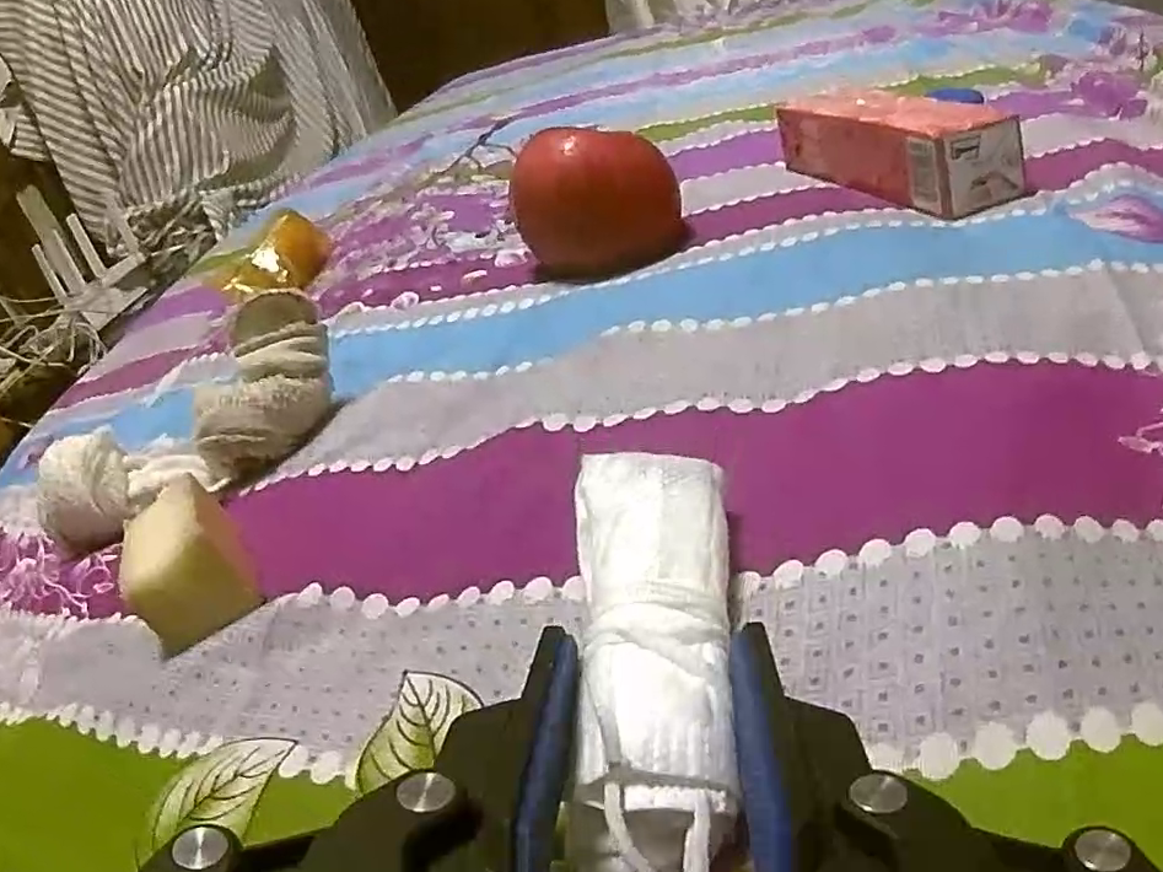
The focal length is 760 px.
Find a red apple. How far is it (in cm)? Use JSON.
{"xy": [593, 199], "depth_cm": 30.3}
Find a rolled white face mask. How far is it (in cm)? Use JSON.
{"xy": [655, 592], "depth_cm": 12.1}
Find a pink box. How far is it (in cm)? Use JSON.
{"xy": [900, 156], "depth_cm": 28.9}
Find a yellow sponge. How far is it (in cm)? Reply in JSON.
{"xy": [184, 564], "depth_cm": 16.2}
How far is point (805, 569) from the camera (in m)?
0.144
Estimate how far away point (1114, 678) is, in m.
0.103
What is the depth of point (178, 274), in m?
1.163
